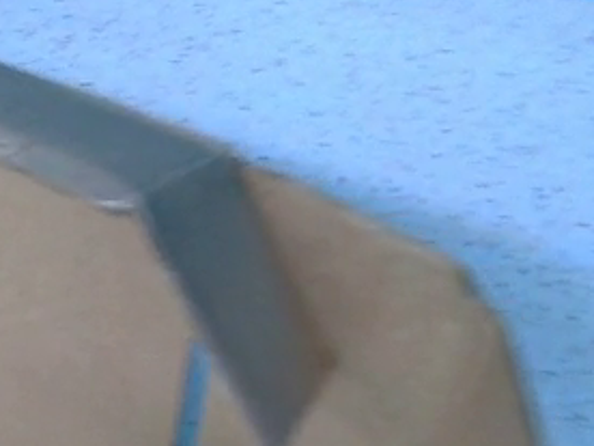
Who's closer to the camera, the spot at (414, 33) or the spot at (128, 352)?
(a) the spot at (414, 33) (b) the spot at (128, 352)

b

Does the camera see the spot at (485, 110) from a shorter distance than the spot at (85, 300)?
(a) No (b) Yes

a

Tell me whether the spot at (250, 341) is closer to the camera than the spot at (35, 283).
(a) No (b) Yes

b

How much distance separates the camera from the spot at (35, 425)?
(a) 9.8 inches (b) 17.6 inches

a

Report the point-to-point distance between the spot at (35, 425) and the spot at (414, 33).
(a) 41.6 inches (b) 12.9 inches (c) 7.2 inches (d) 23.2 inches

b

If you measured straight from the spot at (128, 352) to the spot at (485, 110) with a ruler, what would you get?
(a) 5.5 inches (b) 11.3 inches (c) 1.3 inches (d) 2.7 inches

b

